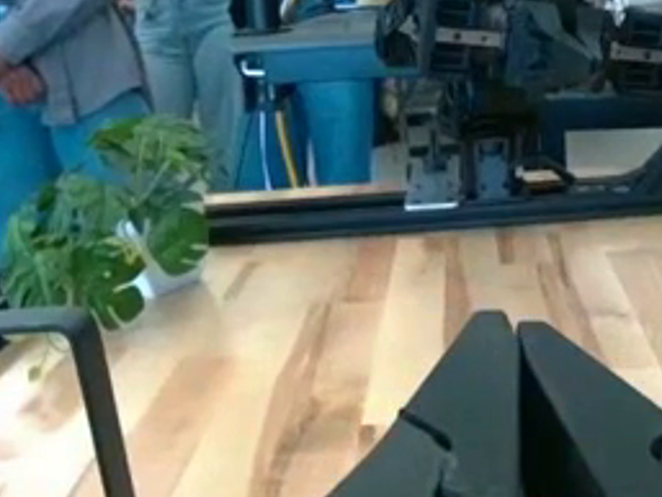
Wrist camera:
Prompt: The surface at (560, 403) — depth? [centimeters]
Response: 8.0 cm

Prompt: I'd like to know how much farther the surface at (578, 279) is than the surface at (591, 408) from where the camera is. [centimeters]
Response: 57.3 cm

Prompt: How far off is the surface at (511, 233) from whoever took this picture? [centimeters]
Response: 75.0 cm

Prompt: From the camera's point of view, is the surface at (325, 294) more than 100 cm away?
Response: no

